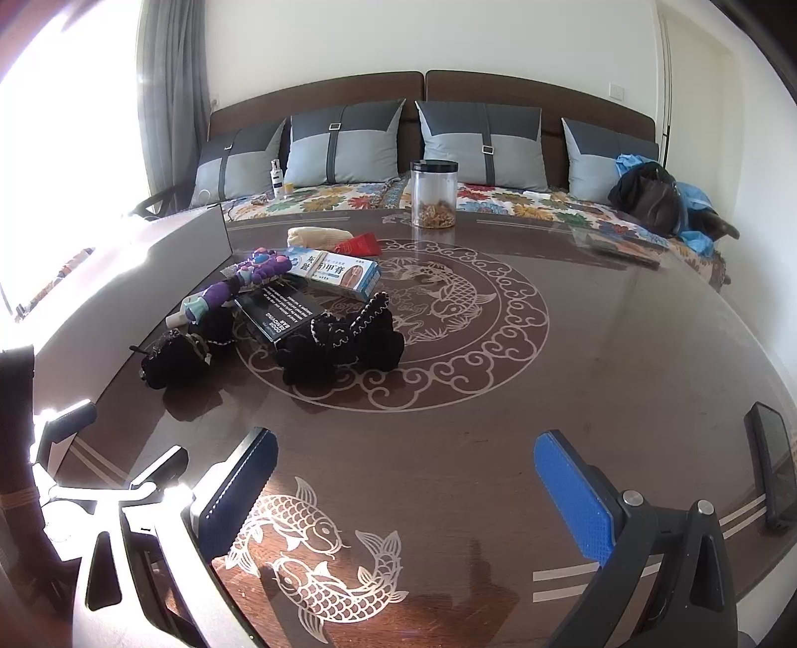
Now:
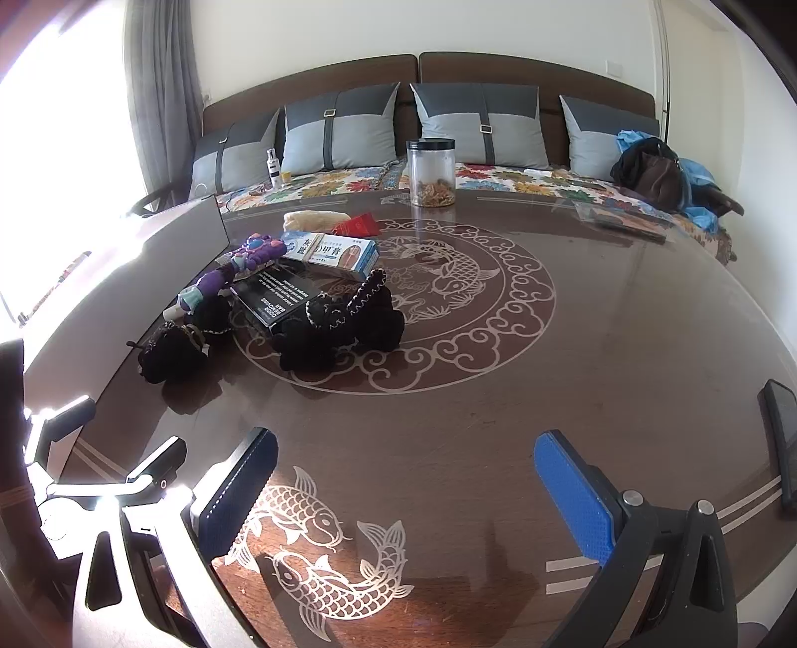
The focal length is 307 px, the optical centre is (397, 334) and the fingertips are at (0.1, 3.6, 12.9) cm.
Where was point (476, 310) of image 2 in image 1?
[472, 334]
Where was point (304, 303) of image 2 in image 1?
[308, 321]
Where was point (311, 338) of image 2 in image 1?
[314, 355]
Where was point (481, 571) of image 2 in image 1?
[471, 579]
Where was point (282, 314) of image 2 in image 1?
[287, 330]
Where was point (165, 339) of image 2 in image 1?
[169, 347]
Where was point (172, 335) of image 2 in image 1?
[177, 343]
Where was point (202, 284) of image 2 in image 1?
[208, 296]
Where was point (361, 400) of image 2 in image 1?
[360, 416]
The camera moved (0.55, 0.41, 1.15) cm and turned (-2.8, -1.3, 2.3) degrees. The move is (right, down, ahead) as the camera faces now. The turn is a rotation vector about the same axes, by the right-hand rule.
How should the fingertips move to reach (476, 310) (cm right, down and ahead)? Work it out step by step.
In image 1: (472, 334)
Lens distortion: small
Without the rotation = (472, 334) rotated by (2.8, 1.3, -2.3) degrees = (479, 316)
Shift in y = 316 - 310 = 6 px, too small to triangulate
Depth by eye ~ 27.5 cm
Right of the camera ~ 7.3 cm
Down from the camera ~ -2.2 cm
From the fingertips = (right, down, depth) - fingertips = (7.3, -2.2, 27.5) - (0.1, 3.6, 12.9) = (7.2, -5.8, 14.6) cm
Between the fingers? no
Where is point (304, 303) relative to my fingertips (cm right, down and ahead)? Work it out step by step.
In image 1: (308, 321)
Lens distortion: small
Without the rotation = (308, 321) rotated by (2.8, 1.3, -2.3) degrees = (315, 309)
Shift in x = 315 - 304 = 11 px
Pixels from centre = 315 - 397 = -82 px
Depth = (focal length * move right - pixels from centre * move ahead) / shift = (307 * 0.55 - (-82) * 1.15) / 11 = (168.85 - (-94.3)) / 11 = 263.15 / 11 = 23.9 cm
Right of the camera ~ -7.5 cm
Down from the camera ~ -2.5 cm
From the fingertips = (right, down, depth) - fingertips = (-7.5, -2.5, 23.9) - (0.1, 3.6, 12.9) = (-7.6, -6.1, 11.0) cm
Between the fingers? no
